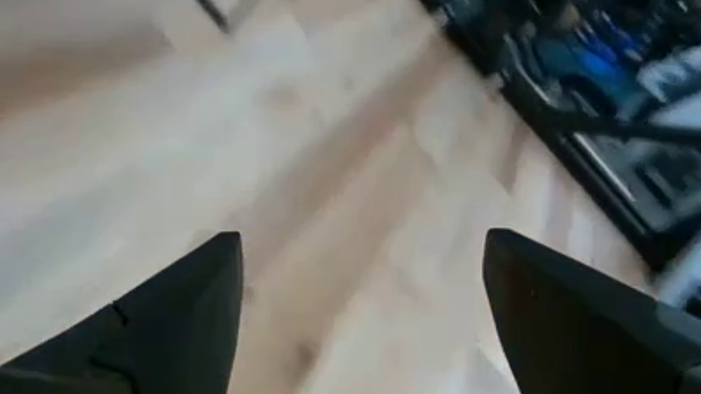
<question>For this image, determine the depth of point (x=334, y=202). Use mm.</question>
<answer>365</answer>
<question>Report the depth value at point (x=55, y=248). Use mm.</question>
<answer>217</answer>
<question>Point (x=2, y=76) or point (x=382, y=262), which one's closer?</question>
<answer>point (x=2, y=76)</answer>
